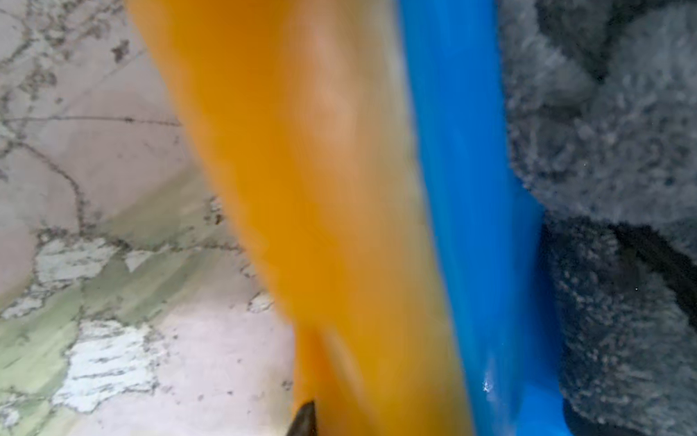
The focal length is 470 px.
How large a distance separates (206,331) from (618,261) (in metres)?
0.11

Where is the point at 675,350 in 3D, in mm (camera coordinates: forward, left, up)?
(109, -79, -29)

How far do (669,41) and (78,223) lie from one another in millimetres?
135

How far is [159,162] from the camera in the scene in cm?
12.5

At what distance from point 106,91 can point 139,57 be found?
0.01m

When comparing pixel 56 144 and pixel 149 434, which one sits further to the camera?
pixel 149 434

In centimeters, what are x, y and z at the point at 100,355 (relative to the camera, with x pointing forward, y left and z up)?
(14.0, 6.7, -3.4)

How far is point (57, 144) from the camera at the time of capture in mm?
120

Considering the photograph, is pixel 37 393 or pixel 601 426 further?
pixel 37 393

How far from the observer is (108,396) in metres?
0.14

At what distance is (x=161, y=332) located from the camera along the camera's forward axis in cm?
14.0

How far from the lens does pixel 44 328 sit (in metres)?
0.14

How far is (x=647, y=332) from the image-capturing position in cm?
11.1

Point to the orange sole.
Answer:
[276,82]

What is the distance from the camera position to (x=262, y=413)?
0.505ft

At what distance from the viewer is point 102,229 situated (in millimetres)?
129

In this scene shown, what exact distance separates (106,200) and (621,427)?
0.14m
